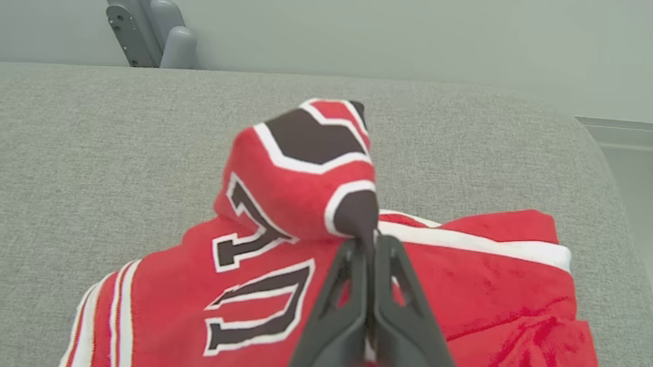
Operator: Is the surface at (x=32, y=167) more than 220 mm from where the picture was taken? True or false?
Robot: true
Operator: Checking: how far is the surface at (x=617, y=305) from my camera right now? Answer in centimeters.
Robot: It's roughly 27.1 cm from the lens.
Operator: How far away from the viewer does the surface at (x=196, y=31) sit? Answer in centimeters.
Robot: 65.9 cm.
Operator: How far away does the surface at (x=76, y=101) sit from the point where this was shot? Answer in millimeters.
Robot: Depth: 349 mm.
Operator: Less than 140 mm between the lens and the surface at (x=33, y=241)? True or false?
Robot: false
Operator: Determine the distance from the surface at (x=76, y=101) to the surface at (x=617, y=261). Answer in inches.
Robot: approx 16.1 in
